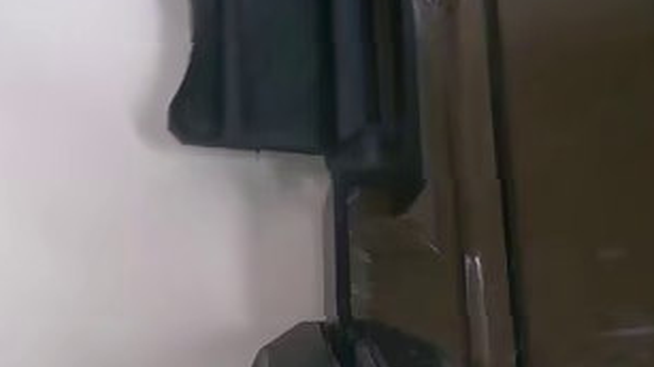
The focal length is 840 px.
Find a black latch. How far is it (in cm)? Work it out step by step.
Location: (305, 52)
Edge pixels: (191, 31), (410, 19)
Size in the image = √((410 − 191)² + (31 − 19)²) = 219 px
Physical size ≈ 2.8 cm
Distance = focal length × physical size / size in the image = 840 × 2.8 / 219 = 10.7 cm
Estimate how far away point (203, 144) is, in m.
0.109
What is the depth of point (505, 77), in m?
0.110
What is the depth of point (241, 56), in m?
0.108
